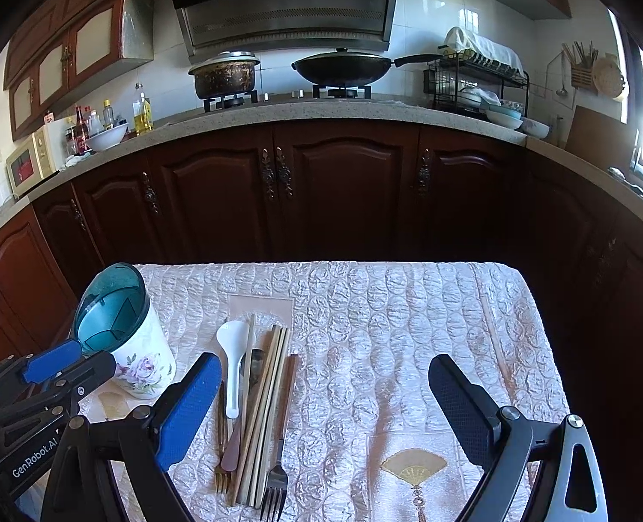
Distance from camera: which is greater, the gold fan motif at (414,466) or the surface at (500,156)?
surface at (500,156)

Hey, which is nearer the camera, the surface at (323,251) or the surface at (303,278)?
surface at (303,278)

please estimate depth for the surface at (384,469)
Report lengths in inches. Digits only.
7.7

